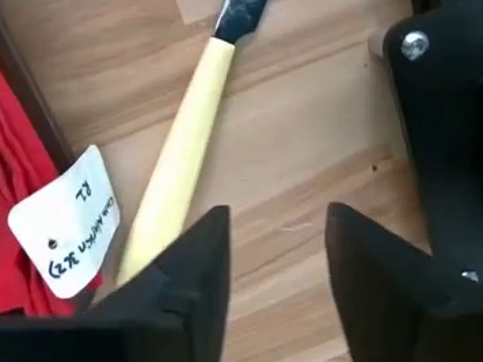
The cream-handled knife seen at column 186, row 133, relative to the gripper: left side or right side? left
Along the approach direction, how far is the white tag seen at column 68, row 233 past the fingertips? about 2.4 centimeters
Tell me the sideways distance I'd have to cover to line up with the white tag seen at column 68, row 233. 6.3 centimeters to the left
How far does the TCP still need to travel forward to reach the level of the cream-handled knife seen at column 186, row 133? about 6.1 centimeters
